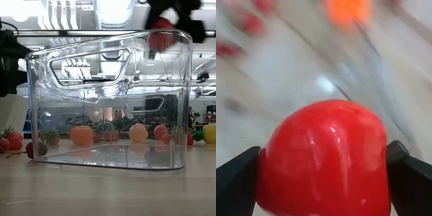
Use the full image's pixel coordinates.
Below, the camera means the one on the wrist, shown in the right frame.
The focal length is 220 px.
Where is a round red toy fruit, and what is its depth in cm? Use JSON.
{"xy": [323, 169], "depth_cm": 7.6}
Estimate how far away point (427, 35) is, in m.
0.27
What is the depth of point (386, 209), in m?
0.08
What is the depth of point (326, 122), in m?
0.08
